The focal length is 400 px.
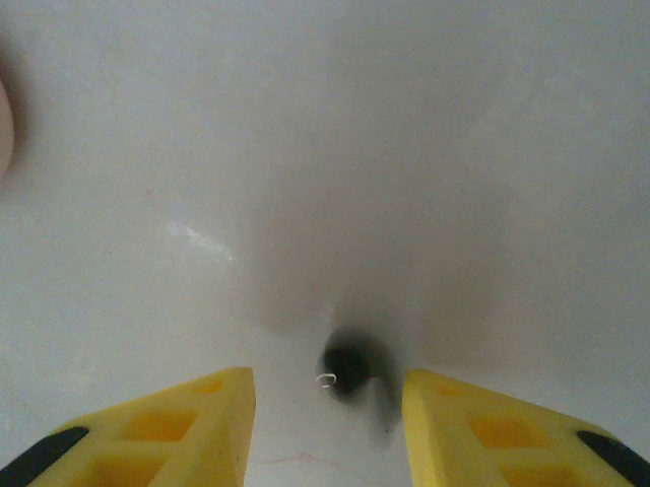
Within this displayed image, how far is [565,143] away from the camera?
74 mm

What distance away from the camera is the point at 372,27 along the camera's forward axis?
0.071 metres

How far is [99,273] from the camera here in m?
0.105

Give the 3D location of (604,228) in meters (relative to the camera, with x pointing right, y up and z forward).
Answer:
(0.057, 0.003, 0.079)

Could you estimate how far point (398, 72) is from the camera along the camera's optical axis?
0.074 meters

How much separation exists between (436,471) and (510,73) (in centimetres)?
7.1

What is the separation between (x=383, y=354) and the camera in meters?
0.101

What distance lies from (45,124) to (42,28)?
0.020m

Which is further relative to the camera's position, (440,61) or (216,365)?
(216,365)

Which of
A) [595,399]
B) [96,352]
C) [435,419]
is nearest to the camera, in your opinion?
[435,419]

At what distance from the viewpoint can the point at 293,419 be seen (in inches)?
4.57

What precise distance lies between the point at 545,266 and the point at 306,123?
0.194 feet

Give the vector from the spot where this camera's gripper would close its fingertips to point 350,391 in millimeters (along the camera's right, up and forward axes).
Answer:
(6, -6, 14)

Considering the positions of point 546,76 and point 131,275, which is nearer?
point 546,76

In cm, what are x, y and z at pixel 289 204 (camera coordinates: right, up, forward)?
(-0.7, 0.8, 8.8)

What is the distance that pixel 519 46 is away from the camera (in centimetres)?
6.9

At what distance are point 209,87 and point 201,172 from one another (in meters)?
0.018

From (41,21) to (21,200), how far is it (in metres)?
0.044

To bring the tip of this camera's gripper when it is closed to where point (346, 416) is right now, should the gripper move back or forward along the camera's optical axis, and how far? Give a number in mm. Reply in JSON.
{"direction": "forward", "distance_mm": 18}

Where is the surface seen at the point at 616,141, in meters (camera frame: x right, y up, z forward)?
(0.054, 0.019, 0.073)

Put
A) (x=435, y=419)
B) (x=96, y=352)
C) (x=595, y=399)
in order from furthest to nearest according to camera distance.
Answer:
(x=96, y=352) → (x=595, y=399) → (x=435, y=419)

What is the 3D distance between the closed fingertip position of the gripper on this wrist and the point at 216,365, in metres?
0.036

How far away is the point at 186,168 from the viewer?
0.291 ft

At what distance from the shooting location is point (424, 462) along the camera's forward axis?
75 mm

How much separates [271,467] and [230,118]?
0.108 metres

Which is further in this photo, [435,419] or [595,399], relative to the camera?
[595,399]

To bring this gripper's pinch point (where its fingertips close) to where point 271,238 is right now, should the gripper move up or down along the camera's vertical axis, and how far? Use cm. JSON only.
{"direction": "up", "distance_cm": 3.5}
